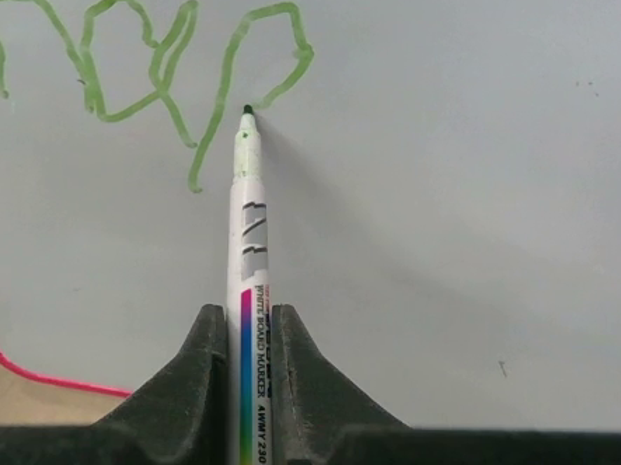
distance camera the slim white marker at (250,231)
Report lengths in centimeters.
14.4
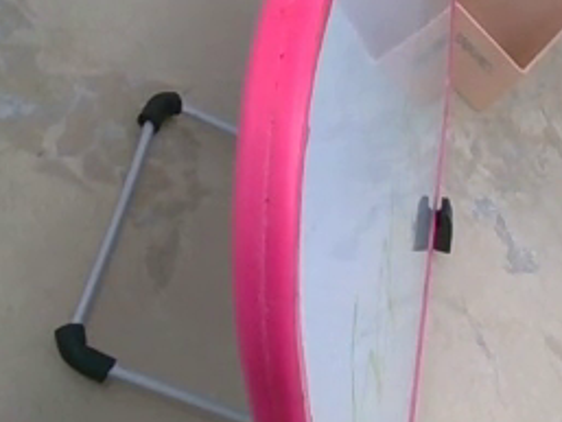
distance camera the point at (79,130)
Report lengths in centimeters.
42.3
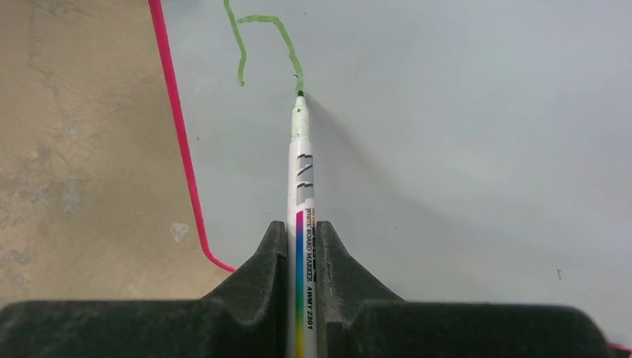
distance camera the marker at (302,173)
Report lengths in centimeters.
15.7
